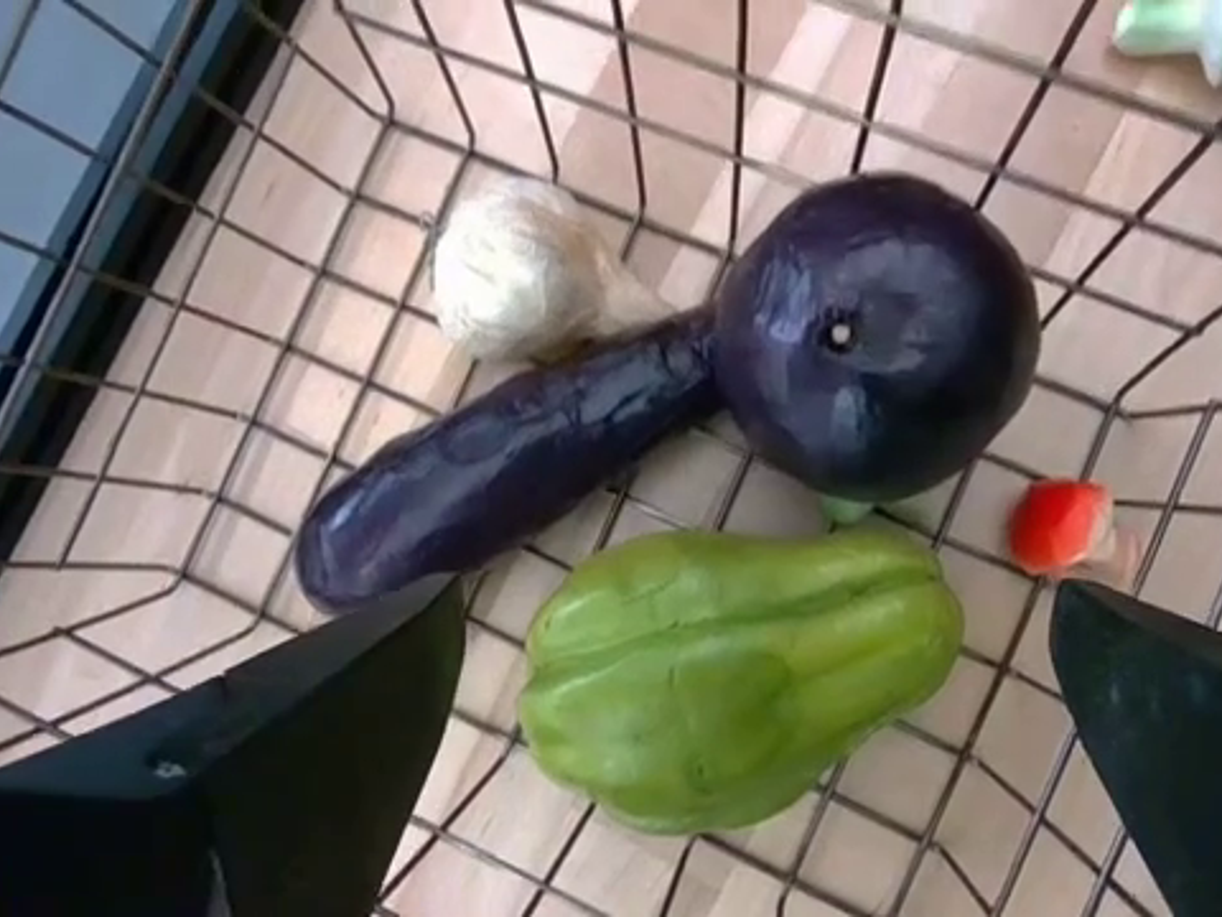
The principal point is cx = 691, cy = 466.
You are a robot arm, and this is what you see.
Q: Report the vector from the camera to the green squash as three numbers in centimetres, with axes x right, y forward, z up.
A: (0.8, 17.5, -3.9)
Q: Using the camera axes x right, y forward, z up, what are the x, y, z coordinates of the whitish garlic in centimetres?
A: (-3.9, 20.3, 4.4)
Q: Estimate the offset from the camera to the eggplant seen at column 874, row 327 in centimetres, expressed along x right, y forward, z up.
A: (3.5, 15.8, 2.7)
